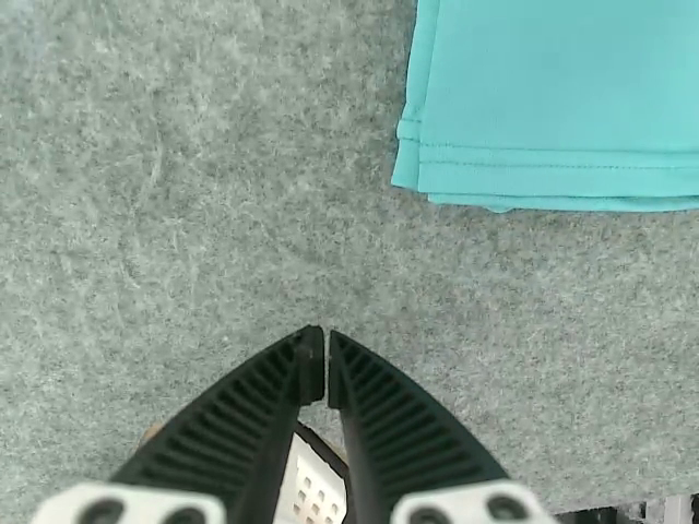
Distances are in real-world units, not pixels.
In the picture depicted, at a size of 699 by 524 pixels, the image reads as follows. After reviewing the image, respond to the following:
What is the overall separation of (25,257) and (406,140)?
181mm

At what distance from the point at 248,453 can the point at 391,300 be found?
158mm

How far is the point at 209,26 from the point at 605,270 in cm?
21.2

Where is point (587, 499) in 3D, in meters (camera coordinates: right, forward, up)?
(0.131, 0.285, -0.137)

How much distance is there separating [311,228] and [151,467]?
0.156m

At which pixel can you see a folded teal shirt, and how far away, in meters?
(557, 98), 0.187 meters

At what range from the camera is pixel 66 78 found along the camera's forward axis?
0.674ft

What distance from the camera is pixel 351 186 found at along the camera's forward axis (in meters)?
0.224

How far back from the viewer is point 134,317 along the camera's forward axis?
9.37 inches

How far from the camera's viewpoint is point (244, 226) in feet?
0.745

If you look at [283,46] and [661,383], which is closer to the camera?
[283,46]

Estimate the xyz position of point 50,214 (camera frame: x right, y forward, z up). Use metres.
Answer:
(-0.139, 0.221, 0.022)

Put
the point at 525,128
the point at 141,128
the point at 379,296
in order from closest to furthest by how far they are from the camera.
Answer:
the point at 525,128 → the point at 141,128 → the point at 379,296

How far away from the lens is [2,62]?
202 mm

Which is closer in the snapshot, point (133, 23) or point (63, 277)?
point (133, 23)

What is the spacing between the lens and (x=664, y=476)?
0.283m

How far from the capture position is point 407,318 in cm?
24.5

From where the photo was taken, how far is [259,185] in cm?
22.2
